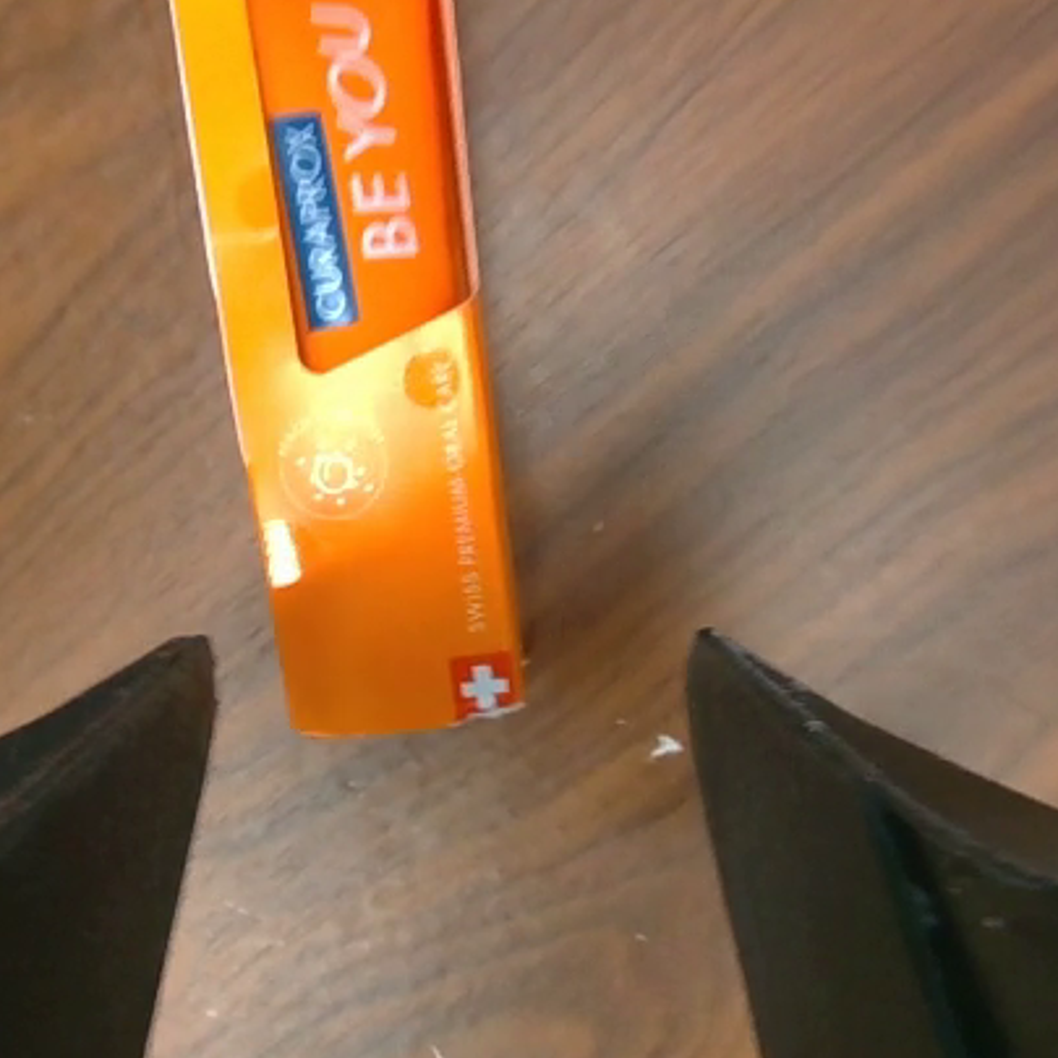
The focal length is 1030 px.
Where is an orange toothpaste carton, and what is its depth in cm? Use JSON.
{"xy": [312, 9], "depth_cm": 14.7}
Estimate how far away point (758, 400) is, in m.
0.178
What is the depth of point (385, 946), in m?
0.195
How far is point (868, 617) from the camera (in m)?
0.180
